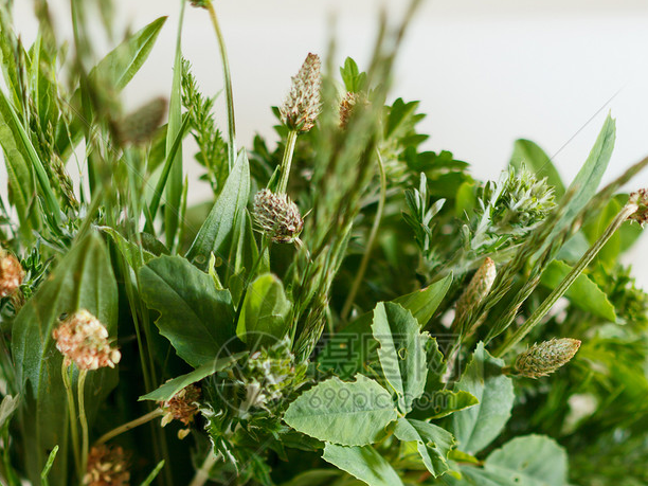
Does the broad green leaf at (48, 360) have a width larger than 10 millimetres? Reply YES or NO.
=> YES
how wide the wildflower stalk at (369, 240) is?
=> ~2 millimetres
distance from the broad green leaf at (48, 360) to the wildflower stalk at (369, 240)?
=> ~76 millimetres
